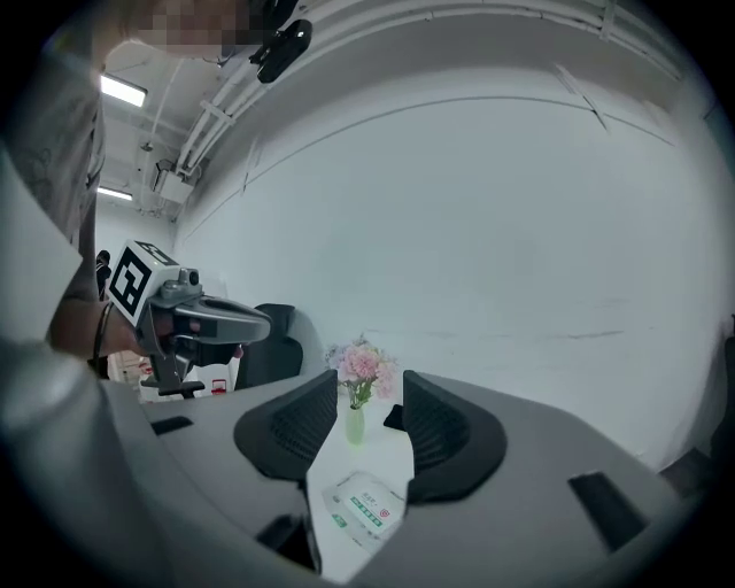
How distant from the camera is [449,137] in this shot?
534 millimetres

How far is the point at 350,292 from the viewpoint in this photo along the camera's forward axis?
68.3 centimetres

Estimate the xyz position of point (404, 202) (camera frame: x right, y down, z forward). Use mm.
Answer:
(136, -335, 607)

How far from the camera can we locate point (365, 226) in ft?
2.184

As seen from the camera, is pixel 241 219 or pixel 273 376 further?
pixel 241 219

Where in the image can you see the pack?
(365, 507)

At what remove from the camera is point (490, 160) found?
47.7cm

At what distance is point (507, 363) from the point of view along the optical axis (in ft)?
1.489

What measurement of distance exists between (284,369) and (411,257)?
0.670 meters

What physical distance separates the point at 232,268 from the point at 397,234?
1197mm

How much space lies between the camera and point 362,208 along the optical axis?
0.673 m

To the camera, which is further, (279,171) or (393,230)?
(279,171)

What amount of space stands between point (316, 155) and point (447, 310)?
100.6 centimetres

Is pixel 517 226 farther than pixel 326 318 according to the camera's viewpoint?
No

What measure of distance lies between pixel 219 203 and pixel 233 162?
0.461 metres

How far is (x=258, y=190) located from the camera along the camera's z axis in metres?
0.986

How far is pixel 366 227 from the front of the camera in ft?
2.176

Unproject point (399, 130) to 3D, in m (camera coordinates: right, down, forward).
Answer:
(0.137, -0.732, 0.614)
